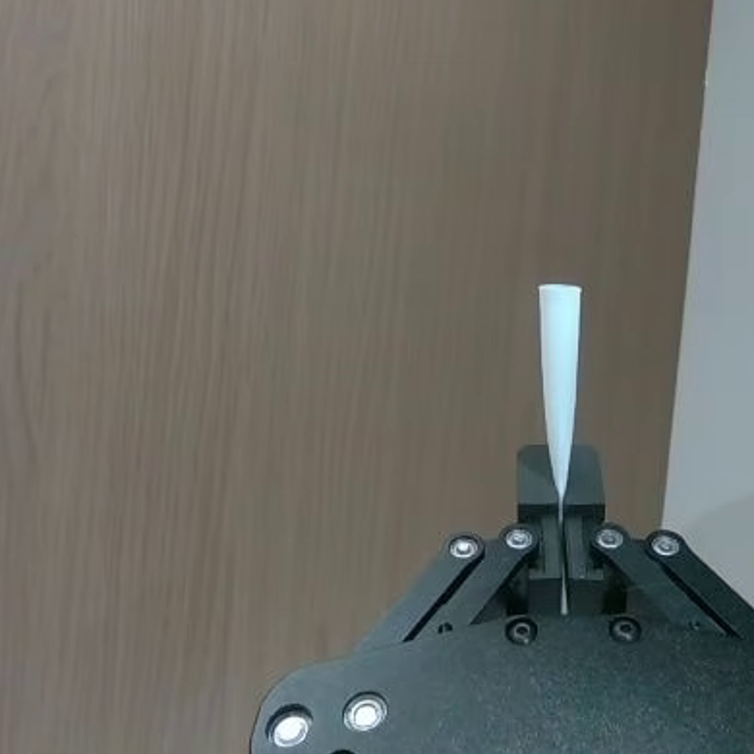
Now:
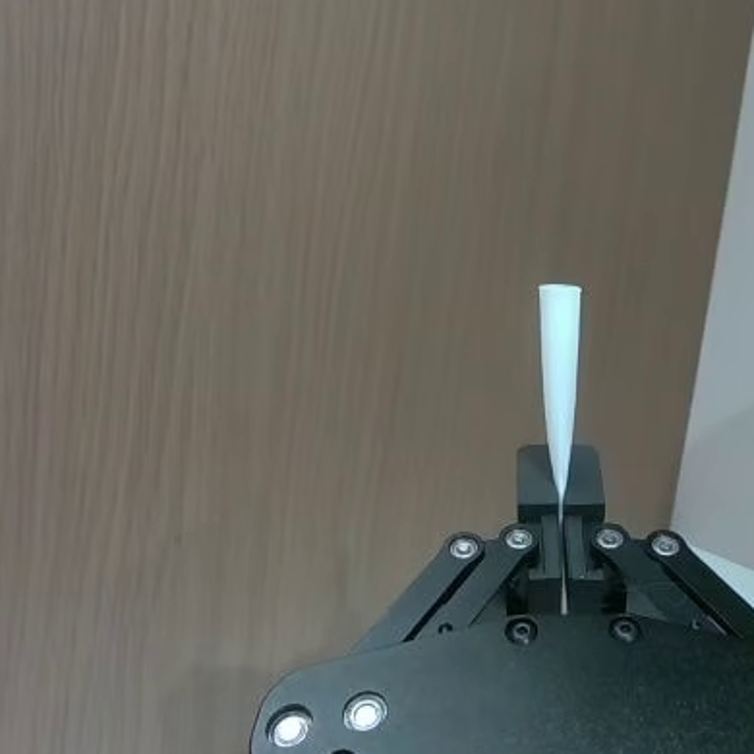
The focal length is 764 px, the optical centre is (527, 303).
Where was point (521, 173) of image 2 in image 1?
[496, 337]
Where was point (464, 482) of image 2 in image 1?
hidden
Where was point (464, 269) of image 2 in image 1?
[452, 425]
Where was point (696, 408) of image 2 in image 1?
[669, 511]
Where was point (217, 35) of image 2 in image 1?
[251, 282]
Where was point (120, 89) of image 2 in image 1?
[180, 338]
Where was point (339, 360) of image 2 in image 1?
[350, 518]
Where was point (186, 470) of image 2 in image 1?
[230, 628]
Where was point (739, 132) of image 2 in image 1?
[690, 264]
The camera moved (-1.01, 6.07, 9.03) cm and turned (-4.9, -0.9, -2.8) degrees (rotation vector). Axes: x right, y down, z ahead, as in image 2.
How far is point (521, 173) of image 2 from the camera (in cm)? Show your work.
In image 1: (496, 337)
Lens distortion: small
Corrected for the turn = (496, 337) rotated by (4.9, 0.9, 2.8) degrees = (508, 270)
Disparity in y = 270 - 173 = 97 px
Pixels from centre = 270 - 303 = -33 px
Depth = (focal length · move down - pixels from centre · move ahead) / disparity = (764 · 6.07 - (-33) · 9.03) / 97 = (4637.48 - (-297.99)) / 97 = 4935.47 / 97 = 50.9 cm
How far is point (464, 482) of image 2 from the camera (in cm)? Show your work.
In image 1: hidden, so can't triangulate
Estimated depth ≈ 52.0 cm
